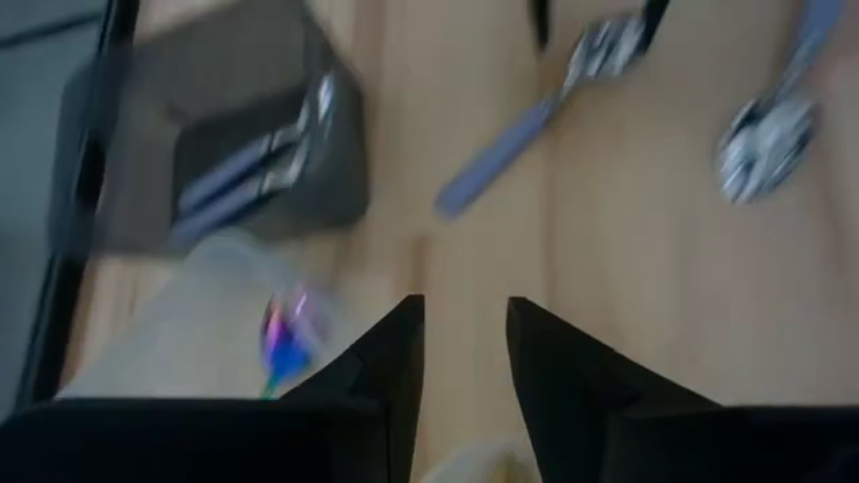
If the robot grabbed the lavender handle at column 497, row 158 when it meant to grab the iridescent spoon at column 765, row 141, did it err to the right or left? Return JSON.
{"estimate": "left"}
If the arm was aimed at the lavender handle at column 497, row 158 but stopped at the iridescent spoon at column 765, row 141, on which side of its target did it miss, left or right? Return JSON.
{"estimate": "right"}
